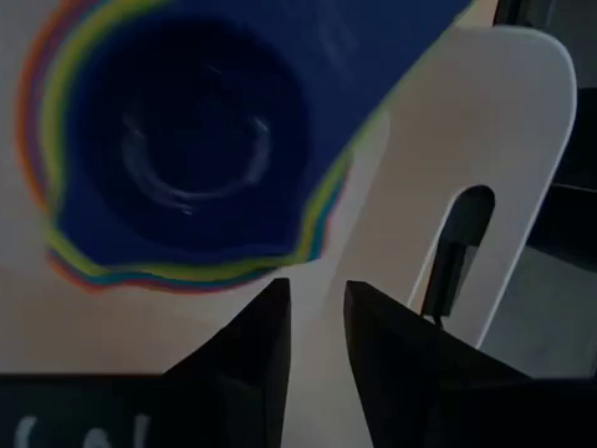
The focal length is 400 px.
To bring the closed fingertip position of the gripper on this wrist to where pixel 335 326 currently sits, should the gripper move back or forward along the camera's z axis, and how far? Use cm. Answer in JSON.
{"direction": "forward", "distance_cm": 10.6}

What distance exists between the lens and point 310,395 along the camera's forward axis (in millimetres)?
218

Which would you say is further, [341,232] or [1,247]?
[341,232]

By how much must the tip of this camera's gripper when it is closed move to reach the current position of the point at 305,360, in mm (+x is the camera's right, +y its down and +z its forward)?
(-3, 52, 102)

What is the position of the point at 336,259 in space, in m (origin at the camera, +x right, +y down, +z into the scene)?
(0.019, 0.018, 0.208)

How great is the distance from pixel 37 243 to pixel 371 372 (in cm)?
13.8

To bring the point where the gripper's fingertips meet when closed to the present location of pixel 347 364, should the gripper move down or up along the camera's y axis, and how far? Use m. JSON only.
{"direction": "down", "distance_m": 0.057}

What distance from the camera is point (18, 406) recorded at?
0.111 ft

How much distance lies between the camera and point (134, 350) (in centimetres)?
17.5

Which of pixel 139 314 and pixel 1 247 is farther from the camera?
pixel 139 314

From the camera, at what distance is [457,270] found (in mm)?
242

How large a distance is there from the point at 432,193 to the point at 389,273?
49 mm

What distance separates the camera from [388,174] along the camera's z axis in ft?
0.70

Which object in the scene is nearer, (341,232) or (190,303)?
(190,303)

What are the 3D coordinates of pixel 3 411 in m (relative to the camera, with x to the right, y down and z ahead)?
(-0.026, 0.017, 0.034)

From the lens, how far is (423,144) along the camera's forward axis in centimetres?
21.4

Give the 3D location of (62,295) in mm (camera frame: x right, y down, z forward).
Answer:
(-96, 29, 159)

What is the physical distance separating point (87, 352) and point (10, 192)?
7.3 cm

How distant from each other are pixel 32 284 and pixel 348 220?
0.470 feet

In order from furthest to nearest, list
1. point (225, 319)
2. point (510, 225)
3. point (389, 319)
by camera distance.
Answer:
point (225, 319) > point (510, 225) > point (389, 319)

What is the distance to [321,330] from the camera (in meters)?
0.21

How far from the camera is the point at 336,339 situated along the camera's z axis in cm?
21.7

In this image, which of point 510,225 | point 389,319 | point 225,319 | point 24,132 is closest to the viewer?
point 389,319

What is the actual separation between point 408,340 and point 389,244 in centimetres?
15.3

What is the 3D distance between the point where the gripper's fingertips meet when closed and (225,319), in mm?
93

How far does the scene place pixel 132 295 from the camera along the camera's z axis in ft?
0.56

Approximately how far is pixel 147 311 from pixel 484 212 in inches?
7.56
